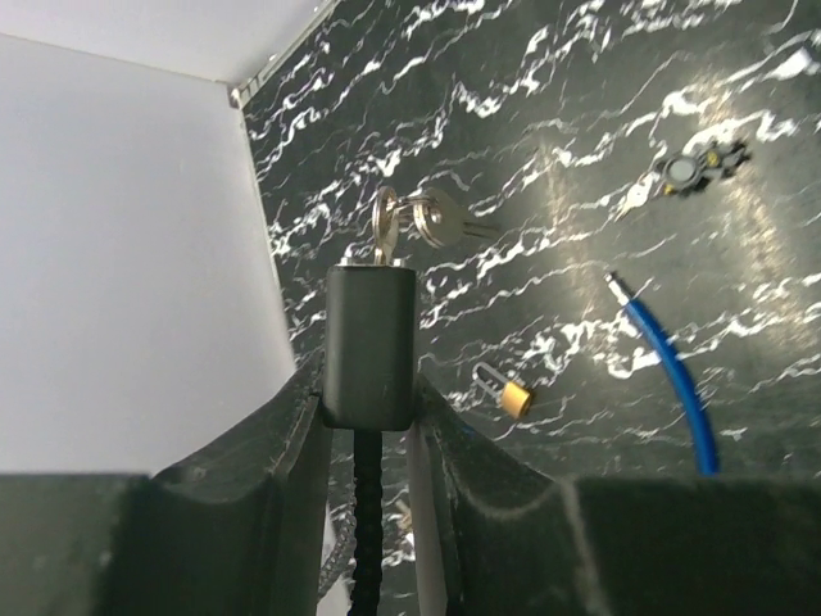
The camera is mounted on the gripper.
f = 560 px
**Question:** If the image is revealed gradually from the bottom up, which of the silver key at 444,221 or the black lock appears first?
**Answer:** the black lock

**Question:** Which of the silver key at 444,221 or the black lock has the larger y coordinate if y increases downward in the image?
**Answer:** the black lock

